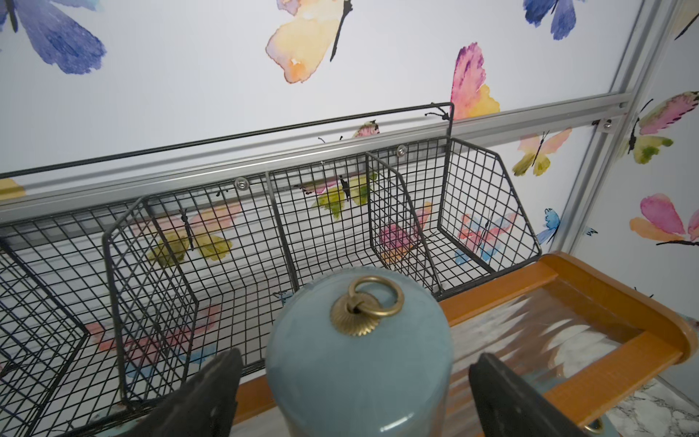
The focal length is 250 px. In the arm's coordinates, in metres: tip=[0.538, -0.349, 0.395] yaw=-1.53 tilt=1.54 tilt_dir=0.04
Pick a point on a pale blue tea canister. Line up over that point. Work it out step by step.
Pale blue tea canister: at (359, 359)
Spot straight below the gripper: (353, 361)
Error right in the image ≈ 0.003 m
Error up in the image ≈ -0.002 m
Image right, in the arm's axes = (cos(yaw), sin(yaw)) = (cos(-1.53), sin(-1.53)) = (0.041, -0.999)
Image up, in the arm's axes = (-sin(yaw), cos(yaw)) = (0.999, 0.041)
Move = error right · image right + error up · image up = 0.003 · (0.041, -0.999) + (-0.002) · (0.999, 0.041) = (-0.002, -0.003) m
New position = tip + move = (0.538, -0.349) + (-0.002, -0.003) = (0.536, -0.352) m
Distance to move = √((-0.002)² + (-0.003)²) = 0.004 m
Already lined up (within 0.02 m)? 0.004 < 0.02, so yes
